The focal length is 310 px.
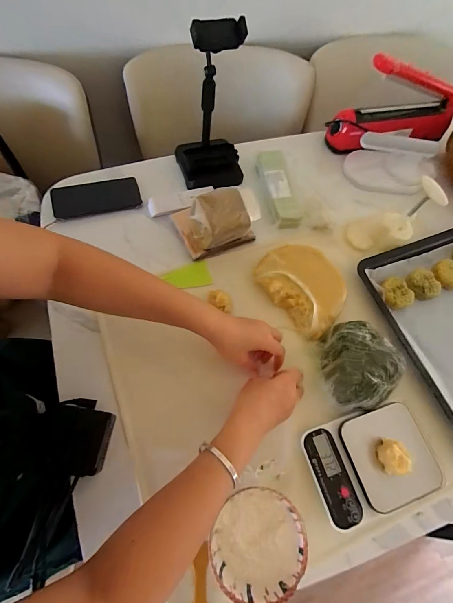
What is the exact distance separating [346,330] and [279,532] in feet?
0.951

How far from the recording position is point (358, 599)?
38.11 inches

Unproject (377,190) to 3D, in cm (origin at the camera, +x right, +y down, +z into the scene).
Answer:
(34.9, -25.8, 71.1)

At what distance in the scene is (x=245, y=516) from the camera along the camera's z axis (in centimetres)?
38.6

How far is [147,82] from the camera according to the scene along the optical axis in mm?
656

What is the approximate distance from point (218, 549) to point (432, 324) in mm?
524

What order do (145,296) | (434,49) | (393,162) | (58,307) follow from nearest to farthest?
(145,296), (58,307), (393,162), (434,49)

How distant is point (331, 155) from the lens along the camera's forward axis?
29.00 inches

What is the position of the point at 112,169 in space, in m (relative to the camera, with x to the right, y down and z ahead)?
(-0.229, -0.264, 0.616)

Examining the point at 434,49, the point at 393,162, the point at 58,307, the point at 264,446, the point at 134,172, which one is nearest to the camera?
the point at 264,446

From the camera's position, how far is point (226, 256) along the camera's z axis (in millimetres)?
578

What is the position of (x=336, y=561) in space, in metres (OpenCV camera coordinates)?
(0.148, 0.349, 0.412)

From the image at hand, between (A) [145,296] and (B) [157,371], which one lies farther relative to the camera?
(B) [157,371]

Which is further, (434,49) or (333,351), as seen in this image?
(434,49)

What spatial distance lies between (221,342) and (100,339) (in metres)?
0.205

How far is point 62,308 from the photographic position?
50.5cm

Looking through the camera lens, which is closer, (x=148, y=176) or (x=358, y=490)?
(x=358, y=490)

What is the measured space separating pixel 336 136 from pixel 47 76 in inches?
24.23

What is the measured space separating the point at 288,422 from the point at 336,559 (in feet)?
0.596

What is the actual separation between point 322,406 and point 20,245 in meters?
0.447

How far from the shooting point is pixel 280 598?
1.128 feet

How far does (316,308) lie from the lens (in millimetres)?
521

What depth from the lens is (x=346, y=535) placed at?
41.8 centimetres
